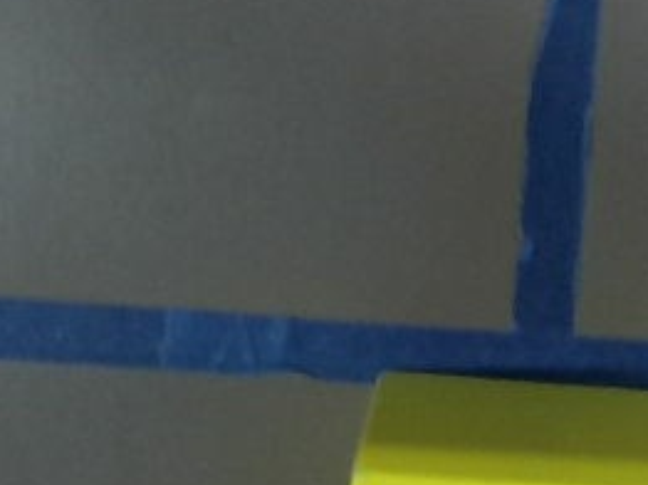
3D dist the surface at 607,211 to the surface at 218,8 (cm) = 6.8
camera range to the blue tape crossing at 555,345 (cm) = 18.2
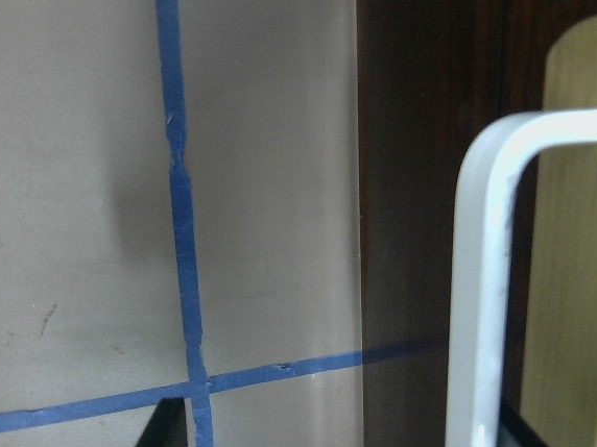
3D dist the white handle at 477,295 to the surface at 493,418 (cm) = 3.3
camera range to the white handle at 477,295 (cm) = 12.7
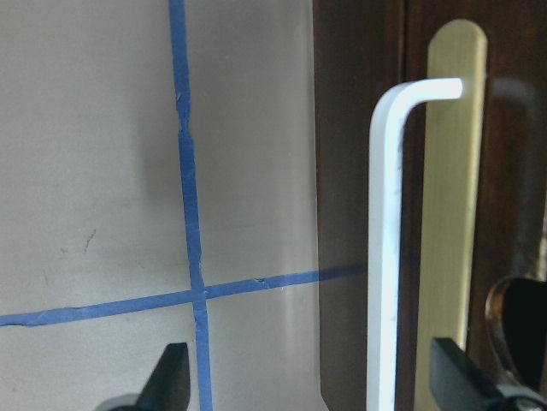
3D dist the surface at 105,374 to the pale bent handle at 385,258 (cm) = 24.6
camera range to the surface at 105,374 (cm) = 29.7
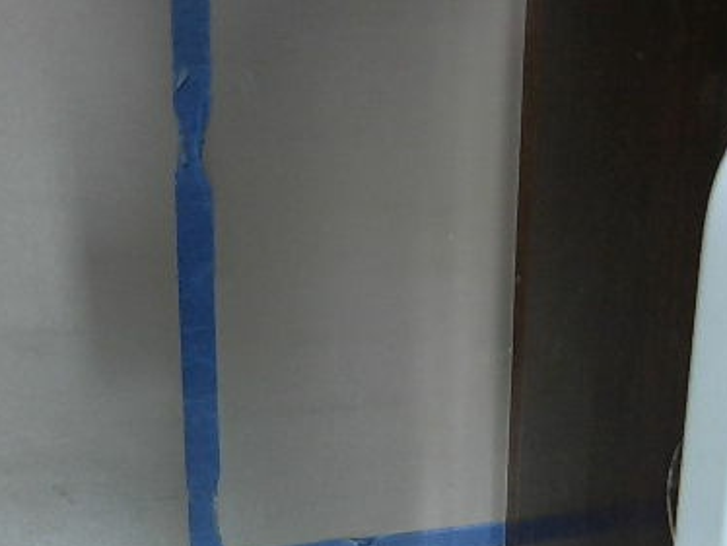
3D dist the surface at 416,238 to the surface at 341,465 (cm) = 7.5
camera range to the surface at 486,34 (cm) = 26.8
